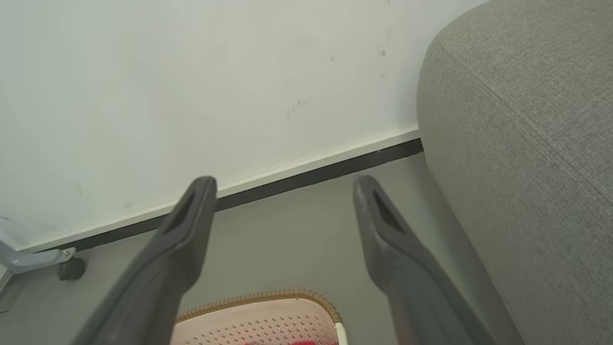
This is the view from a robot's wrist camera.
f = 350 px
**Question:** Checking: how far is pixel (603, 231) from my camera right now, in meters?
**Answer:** The depth is 0.221 meters.

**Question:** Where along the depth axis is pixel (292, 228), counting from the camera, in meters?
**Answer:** I'd say 0.736 meters.

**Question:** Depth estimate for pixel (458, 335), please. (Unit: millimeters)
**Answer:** About 61 millimeters from the camera.

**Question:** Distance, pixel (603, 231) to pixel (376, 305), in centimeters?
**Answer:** Around 38.2 centimeters, point to point.

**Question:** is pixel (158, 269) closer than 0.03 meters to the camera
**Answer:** no

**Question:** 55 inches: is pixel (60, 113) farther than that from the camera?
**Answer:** no

